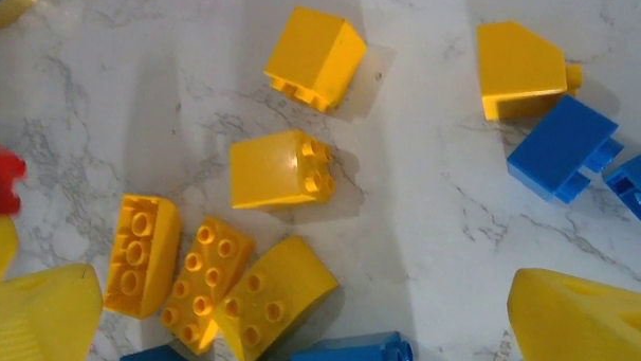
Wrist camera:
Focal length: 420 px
To get my fingers lined up with the loose legos near (281, 172), which way and how far do I move sideways (mm)? Digits only. Positive means left. 11
In the direction the fingers point, how far is the loose legos near (281, 172) ahead of the jaws (mm)? Digits only. 96
